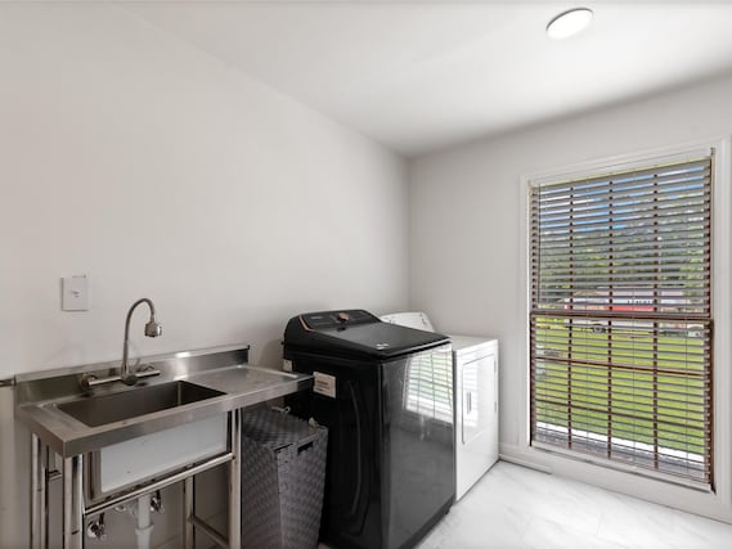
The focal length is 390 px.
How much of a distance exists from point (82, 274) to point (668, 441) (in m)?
3.23

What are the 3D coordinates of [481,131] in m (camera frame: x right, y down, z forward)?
(0.87, -1.07, 2.90)

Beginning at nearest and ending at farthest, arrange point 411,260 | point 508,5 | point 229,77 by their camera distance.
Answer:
point 508,5 → point 229,77 → point 411,260

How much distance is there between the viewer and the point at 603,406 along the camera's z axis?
2571 millimetres

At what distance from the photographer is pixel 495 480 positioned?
2.65 m

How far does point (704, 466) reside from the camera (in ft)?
7.44

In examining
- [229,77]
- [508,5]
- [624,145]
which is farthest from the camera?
[624,145]

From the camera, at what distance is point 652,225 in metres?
2.40

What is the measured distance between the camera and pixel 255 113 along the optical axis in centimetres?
217

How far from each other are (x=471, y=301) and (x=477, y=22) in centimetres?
194

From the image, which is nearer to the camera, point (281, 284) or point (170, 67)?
point (170, 67)

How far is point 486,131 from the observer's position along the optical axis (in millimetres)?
2905

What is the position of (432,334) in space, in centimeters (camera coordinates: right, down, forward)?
(39, 35, 224)

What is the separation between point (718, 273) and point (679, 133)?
2.76 feet

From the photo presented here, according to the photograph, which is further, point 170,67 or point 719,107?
point 719,107

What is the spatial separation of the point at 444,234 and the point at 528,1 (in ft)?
6.01

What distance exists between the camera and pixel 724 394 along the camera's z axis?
84.9 inches

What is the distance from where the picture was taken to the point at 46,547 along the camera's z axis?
136 cm

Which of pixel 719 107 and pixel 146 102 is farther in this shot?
pixel 719 107

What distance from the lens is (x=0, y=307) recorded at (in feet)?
4.35

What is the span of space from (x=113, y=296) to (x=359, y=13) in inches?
62.9

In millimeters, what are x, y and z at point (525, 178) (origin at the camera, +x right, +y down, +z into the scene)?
(1168, -706, 2848)

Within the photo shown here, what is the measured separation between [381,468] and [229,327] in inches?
40.6
